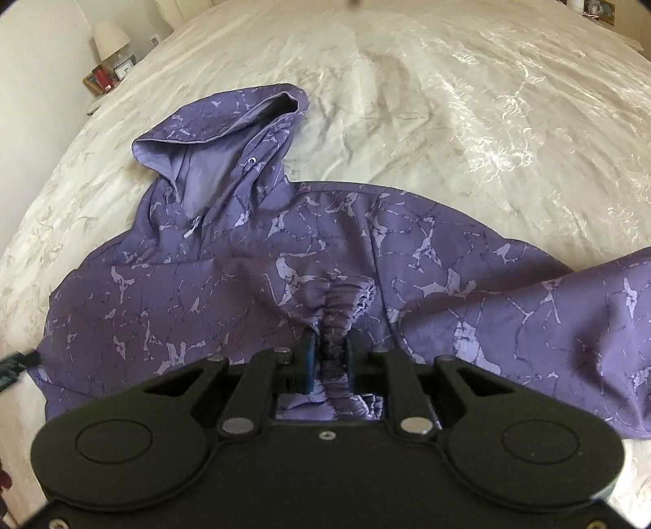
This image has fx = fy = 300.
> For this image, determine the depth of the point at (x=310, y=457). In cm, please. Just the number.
5.0
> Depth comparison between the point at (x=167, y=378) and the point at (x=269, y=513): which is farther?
point at (x=167, y=378)
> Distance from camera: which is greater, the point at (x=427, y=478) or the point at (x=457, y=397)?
point at (x=457, y=397)
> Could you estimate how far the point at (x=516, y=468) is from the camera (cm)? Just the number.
4.0
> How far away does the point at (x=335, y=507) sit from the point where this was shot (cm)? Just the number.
3.8
